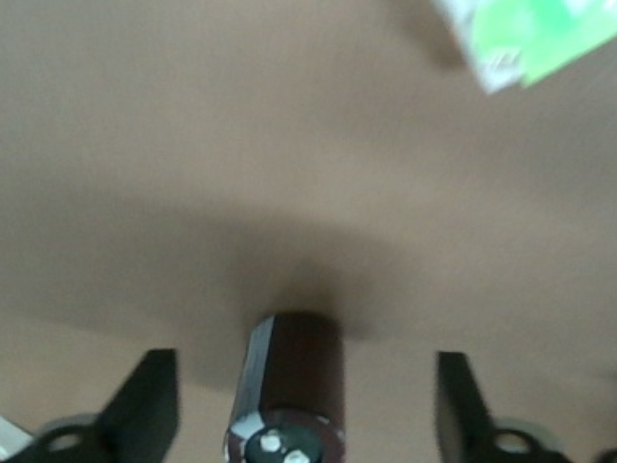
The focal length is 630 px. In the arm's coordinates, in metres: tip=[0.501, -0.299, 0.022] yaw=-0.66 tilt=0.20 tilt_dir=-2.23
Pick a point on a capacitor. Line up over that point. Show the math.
Capacitor: pixel (283, 439)
Where the gripper would land: (305, 401)
Error right in the picture ≈ -0.004 m
Error up in the picture ≈ 0.002 m
Picture right, in the arm's axes = (cos(yaw), sin(yaw)) = (cos(-0.66), sin(-0.66)) = (0.790, -0.613)
Picture up, in the arm's axes = (-sin(yaw), cos(yaw)) = (0.613, 0.790)
Move = error right * picture right + error up * picture up = -0.004 * (0.790, -0.613) + 0.002 * (0.613, 0.790) = (-0.002, 0.004) m
Target = tip + move = (0.501, -0.299) + (-0.002, 0.004) = (0.499, -0.295) m
Length of the move = sqrt((-0.002)^2 + 0.004^2) = 0.004 m
Already lined up (within 0.02 m)? 0.004 < 0.02, so yes
